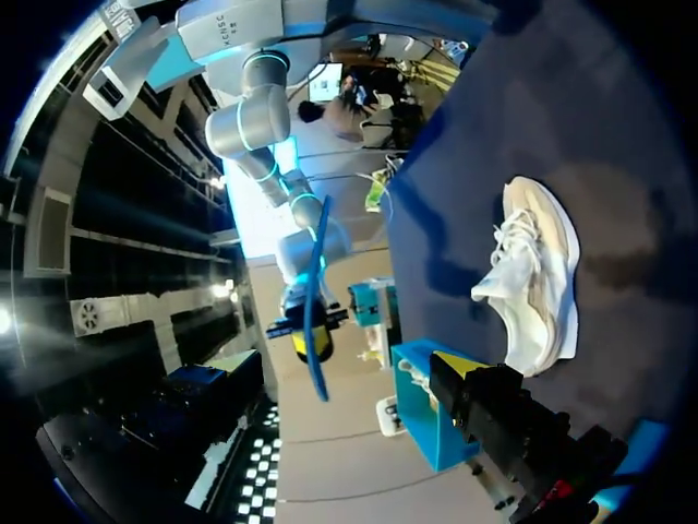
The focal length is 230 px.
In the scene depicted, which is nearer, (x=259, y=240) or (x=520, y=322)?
(x=520, y=322)

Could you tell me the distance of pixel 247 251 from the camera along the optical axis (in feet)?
6.737

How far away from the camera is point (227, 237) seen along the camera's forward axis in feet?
17.158

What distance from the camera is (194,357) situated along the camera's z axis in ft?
13.224

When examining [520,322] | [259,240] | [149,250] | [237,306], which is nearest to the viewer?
[520,322]

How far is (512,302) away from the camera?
0.264 m

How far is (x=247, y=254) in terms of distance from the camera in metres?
2.066

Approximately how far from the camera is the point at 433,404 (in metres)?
0.722

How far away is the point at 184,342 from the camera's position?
3809 millimetres

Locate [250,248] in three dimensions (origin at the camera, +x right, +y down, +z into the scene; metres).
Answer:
(-0.914, -0.180, 2.050)

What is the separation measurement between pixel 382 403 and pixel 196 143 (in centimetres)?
622.7

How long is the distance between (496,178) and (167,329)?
4975mm

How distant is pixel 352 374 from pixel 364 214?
188.5 centimetres

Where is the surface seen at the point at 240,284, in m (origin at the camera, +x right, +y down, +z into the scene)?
(-2.876, 0.459, 5.775)

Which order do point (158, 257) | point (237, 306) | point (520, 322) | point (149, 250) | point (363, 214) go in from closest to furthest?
1. point (520, 322)
2. point (363, 214)
3. point (149, 250)
4. point (158, 257)
5. point (237, 306)

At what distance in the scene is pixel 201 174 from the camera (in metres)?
4.588

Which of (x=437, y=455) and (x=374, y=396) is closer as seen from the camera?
(x=437, y=455)

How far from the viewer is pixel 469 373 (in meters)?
0.070

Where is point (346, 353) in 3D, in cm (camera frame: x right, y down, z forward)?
(-0.7, 100.9, 259.2)

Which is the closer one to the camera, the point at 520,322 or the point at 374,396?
the point at 520,322

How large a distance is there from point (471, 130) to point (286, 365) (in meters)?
2.834

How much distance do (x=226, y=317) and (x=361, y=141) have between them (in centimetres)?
559.8

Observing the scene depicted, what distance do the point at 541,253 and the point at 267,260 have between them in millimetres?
2405
